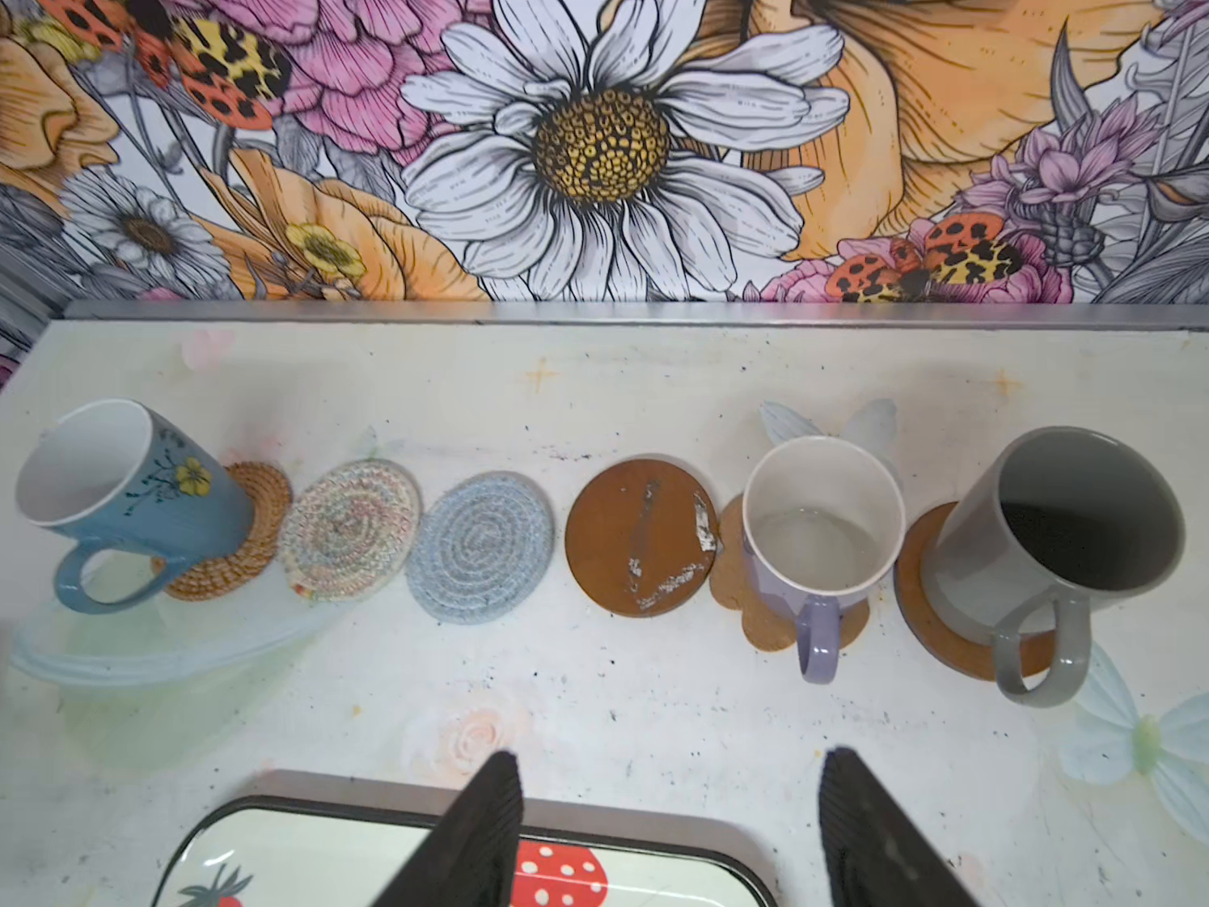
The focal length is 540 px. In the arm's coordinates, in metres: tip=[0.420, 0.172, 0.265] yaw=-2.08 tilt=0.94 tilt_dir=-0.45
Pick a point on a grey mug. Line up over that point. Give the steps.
Grey mug: at (1050, 496)
Spot straight below the gripper: (703, 767)
Offset right in the image ≈ 0.198 m
Offset up in the image ≈ 0.123 m
Image right, in the arm's axes = (cos(yaw), sin(yaw)) = (cos(-2.08), sin(-2.08)) = (-0.487, -0.873)
Image up, in the arm's axes = (-sin(yaw), cos(yaw)) = (0.873, -0.487)
Move = offset right × image right + offset up × image up = 0.198 × (-0.487, -0.873) + 0.123 × (0.873, -0.487) = (0.011, -0.233) m
New position = tip + move = (0.420, 0.172) + (0.011, -0.233) = (0.431, -0.061) m
Length of the move = √(0.011² + (-0.233)²) = 0.233 m
Lined up to begin with (within 0.02 m)? 0.233 ≥ 0.02, so no
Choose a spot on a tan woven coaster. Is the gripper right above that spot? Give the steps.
Tan woven coaster: at (769, 631)
Spot straight below the gripper: (703, 767)
Offset right in the image ≈ 0.046 m
Offset up in the image ≈ 0.074 m
Image right, in the arm's axes = (cos(yaw), sin(yaw)) = (cos(-2.08), sin(-2.08)) = (-0.487, -0.873)
Image up, in the arm's axes = (-sin(yaw), cos(yaw)) = (0.873, -0.487)
Move = offset right × image right + offset up × image up = 0.046 × (-0.487, -0.873) + 0.074 × (0.873, -0.487) = (0.042, -0.076) m
New position = tip + move = (0.420, 0.172) + (0.042, -0.076) = (0.462, 0.096) m
Length of the move = √(0.042² + (-0.076)²) = 0.087 m
Lined up (within 0.02 m)? 0.087 ≥ 0.02, so no
